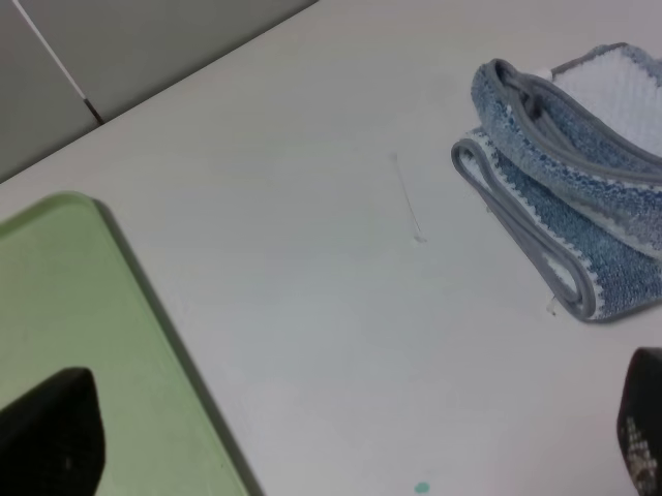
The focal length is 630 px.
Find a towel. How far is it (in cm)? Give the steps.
Position in the image: (562, 159)
Endpoints: (557, 68), (557, 298)
Span in pixels = 298 - 68 = 230 px
Real span ≈ 15.8 cm
Distance = focal length · real span / span in pixels = 630 · 15.8 / 230 = 43.3 cm
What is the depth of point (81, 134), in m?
0.59
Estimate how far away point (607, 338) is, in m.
0.42
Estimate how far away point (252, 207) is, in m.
0.52
